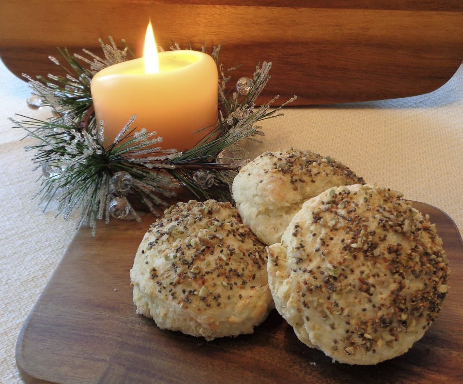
the pine sprig @ (132, 151) tip-to-tip length: 151mm
the candle flame @ (150, 52) length: 31mm
deeper object, the biscuit @ (359, 274) vs the pine sprig @ (132, 151): the pine sprig
distance the lit candle @ (159, 95) to the candle flame @ (150, 52): 31mm
